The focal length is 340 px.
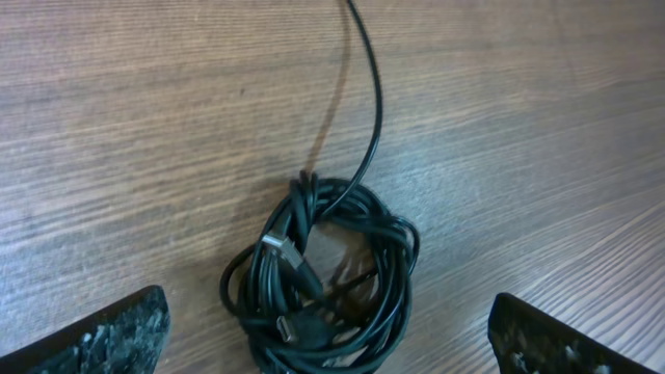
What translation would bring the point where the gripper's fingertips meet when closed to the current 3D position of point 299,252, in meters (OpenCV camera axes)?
(-0.013, -0.006, 0.050)

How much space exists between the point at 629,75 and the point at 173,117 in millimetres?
413

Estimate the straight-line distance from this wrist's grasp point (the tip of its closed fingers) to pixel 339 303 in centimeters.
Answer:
7.6

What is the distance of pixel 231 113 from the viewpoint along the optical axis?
160 mm

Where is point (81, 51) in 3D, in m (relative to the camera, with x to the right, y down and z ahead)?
(-0.104, -0.056, 0.138)

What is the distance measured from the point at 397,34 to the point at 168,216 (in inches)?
6.64

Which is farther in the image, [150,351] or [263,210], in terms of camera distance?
[263,210]

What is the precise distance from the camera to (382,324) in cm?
15.2

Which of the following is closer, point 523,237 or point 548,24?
point 523,237

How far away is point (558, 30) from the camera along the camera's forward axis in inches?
11.32

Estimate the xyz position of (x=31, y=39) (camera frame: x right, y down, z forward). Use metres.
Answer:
(-0.118, -0.058, 0.131)

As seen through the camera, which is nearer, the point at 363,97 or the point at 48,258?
the point at 48,258

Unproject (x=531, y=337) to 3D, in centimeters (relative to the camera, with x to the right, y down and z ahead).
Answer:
(4.6, 3.4, 7.7)

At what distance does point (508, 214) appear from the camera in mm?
229

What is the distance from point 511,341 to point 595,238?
24.7 cm

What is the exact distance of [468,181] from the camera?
0.714ft

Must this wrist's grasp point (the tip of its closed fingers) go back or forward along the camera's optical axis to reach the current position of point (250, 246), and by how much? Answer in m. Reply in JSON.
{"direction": "forward", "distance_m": 0.059}

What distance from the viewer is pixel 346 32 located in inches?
7.66

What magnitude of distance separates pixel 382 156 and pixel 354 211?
0.040 meters

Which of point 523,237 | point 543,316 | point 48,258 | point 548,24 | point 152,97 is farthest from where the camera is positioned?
point 548,24

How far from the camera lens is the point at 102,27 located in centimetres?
14.2

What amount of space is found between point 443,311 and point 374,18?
7.08 inches

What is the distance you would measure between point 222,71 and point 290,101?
35 millimetres

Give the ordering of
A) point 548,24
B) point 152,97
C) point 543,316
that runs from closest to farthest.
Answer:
1. point 543,316
2. point 152,97
3. point 548,24

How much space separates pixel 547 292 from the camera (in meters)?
0.234

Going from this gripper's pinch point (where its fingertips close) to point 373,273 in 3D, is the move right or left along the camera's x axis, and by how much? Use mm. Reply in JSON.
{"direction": "right", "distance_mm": 22}

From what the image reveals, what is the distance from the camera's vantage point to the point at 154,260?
0.453 ft
